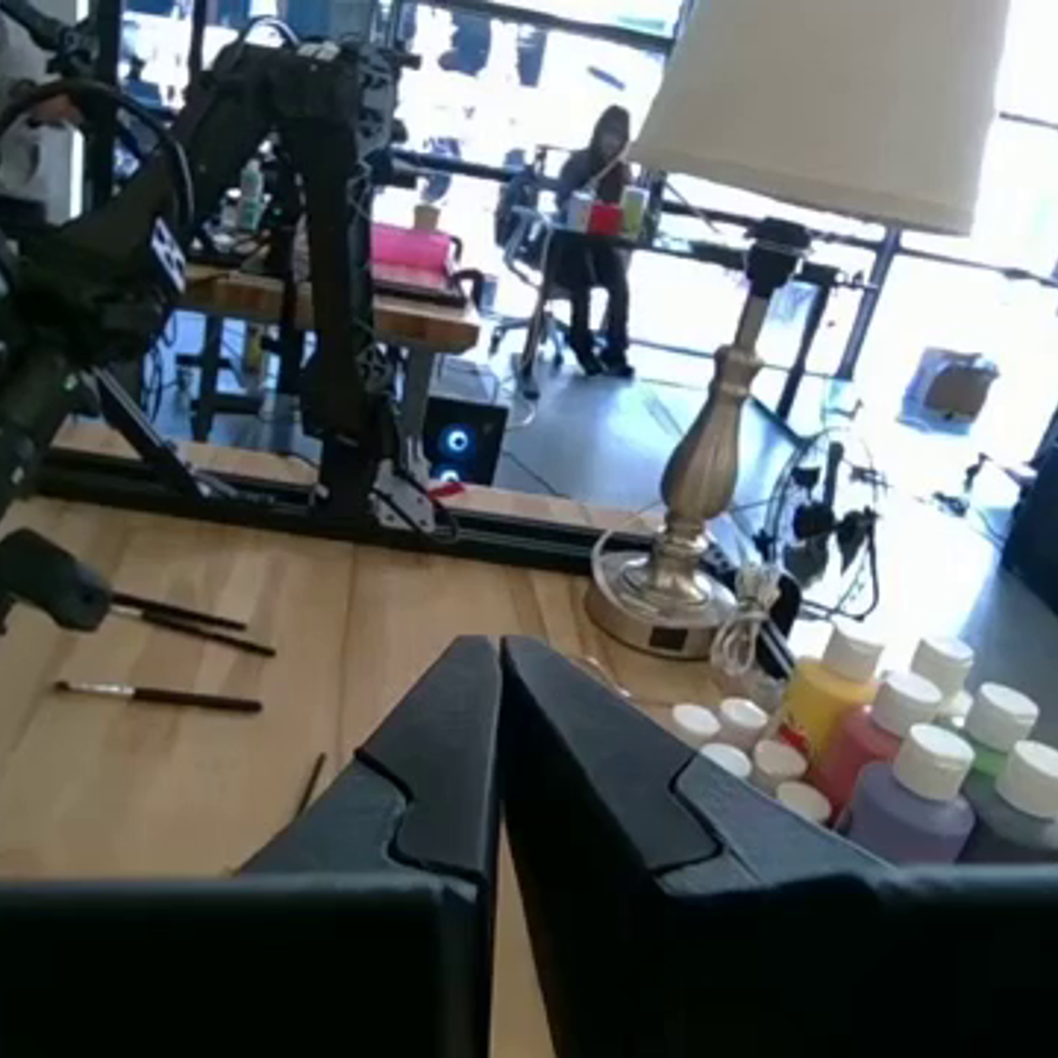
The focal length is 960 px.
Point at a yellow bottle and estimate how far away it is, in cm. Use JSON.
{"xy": [830, 689], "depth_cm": 50.1}
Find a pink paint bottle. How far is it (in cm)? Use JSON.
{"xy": [871, 736], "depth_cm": 46.4}
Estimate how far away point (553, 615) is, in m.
0.816
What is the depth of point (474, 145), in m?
4.161
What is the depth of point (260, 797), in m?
0.551
